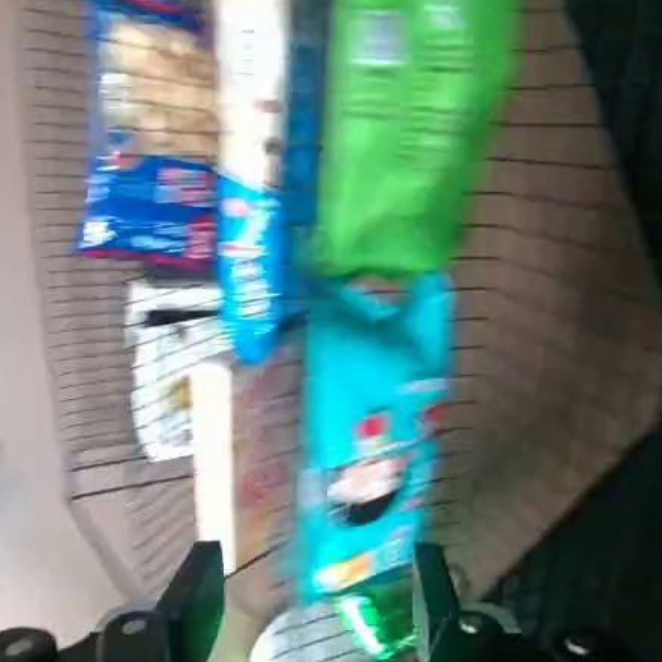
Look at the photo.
Q1. What depth would a depth sensor at the camera report for the bright green crinkly packet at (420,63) in cm?
A1. 16.4

Q2. For the fingers to point straight at the bright green crinkly packet, how much horizontal and vertical travel is needed in cm? Count right and down as positive.
A2. [2.7, -13.6]

